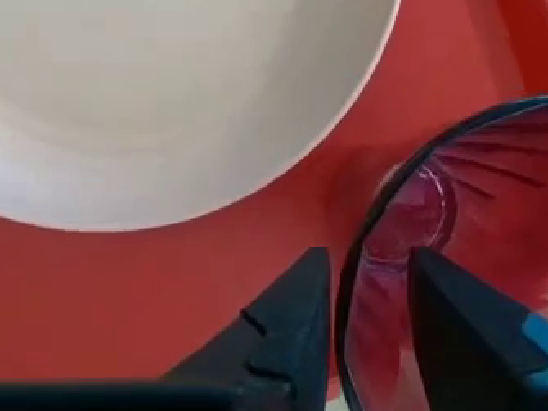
Pixel [252, 126] appears at a camera distance of 239 mm.
The depth of pixel [252, 244] is 267 mm.
Pixel [18, 269] has a depth from the camera of 269 mm.
Looking at pixel [334, 254] and pixel [390, 2], the camera sits closer to pixel [390, 2].
The distance from the camera to pixel [516, 364] is 61 mm.
Pixel [342, 85] sits 221 mm from the camera.
A straight line from pixel [334, 254] to pixel [390, 2] would be 122 mm long.
